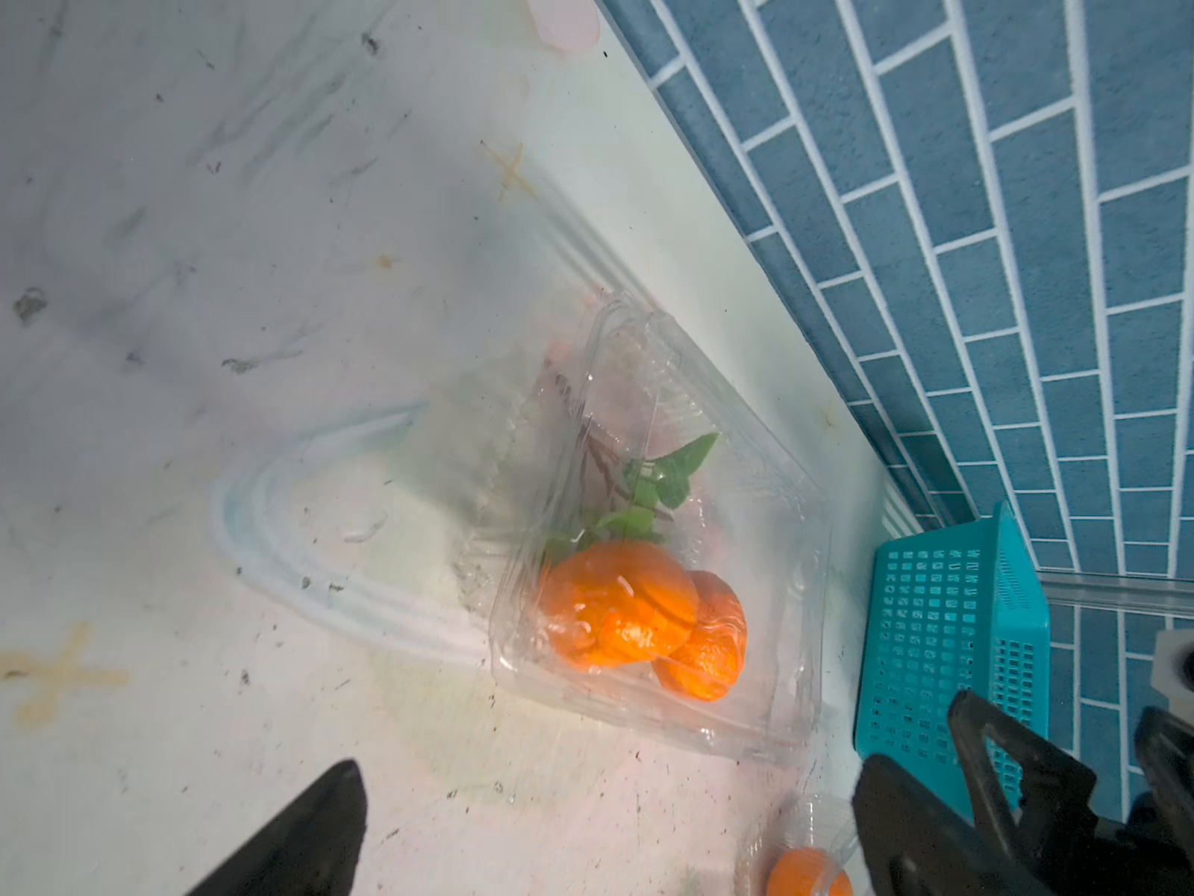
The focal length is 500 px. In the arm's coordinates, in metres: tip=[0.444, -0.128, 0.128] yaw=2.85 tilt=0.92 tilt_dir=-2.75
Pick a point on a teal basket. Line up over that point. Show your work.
Teal basket: at (957, 629)
Going straight down, the gripper lands at: (376, 650)
Error right in the picture ~ 0.437 m
Error up in the picture ~ -0.050 m (as if seen from straight overhead; perspective puts the point's pixel above the landing spot)
Picture right, in the arm's axes = (cos(yaw), sin(yaw)) = (cos(2.85), sin(2.85)) = (-0.958, 0.287)
Picture up, in the arm's axes = (-sin(yaw), cos(yaw)) = (-0.287, -0.958)
Move = error right * picture right + error up * picture up = 0.437 * (-0.958, 0.287) + (-0.050) * (-0.287, -0.958) = (-0.404, 0.173) m
Goal = tip + move = (0.444, -0.128) + (-0.404, 0.173) = (0.040, 0.045) m
Distance to move = sqrt((-0.404)**2 + 0.173**2) = 0.439 m
Already lined up (within 0.02 m)? 0.439 >= 0.02, so no
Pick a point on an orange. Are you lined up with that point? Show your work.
Orange: at (698, 670)
Going straight down, the gripper lands at: (376, 650)
Error right in the picture ~ 0.117 m
Error up in the picture ~ -0.021 m
Picture right, in the arm's axes = (cos(yaw), sin(yaw)) = (cos(2.85), sin(2.85)) = (-0.958, 0.287)
Picture up, in the arm's axes = (-sin(yaw), cos(yaw)) = (-0.287, -0.958)
Move = error right * picture right + error up * picture up = 0.117 * (-0.958, 0.287) + (-0.021) * (-0.287, -0.958) = (-0.106, 0.054) m
Goal = tip + move = (0.444, -0.128) + (-0.106, 0.054) = (0.338, -0.074) m
Distance to move = sqrt((-0.106)**2 + 0.054**2) = 0.119 m
Lined up (within 0.02 m)? 0.119 >= 0.02, so no
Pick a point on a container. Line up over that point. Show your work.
Container: at (634, 396)
Going straight down, the gripper lands at: (376, 650)
Error right in the picture ~ 0.131 m
Error up in the picture ~ 0.102 m
Picture right, in the arm's axes = (cos(yaw), sin(yaw)) = (cos(2.85), sin(2.85)) = (-0.958, 0.287)
Picture up, in the arm's axes = (-sin(yaw), cos(yaw)) = (-0.287, -0.958)
Move = error right * picture right + error up * picture up = 0.131 * (-0.958, 0.287) + 0.102 * (-0.287, -0.958) = (-0.155, -0.060) m
Goal = tip + move = (0.444, -0.128) + (-0.155, -0.060) = (0.289, -0.188) m
Distance to move = sqrt((-0.155)**2 + (-0.060)**2) = 0.166 m
Already lined up (within 0.02 m)? 0.166 >= 0.02, so no
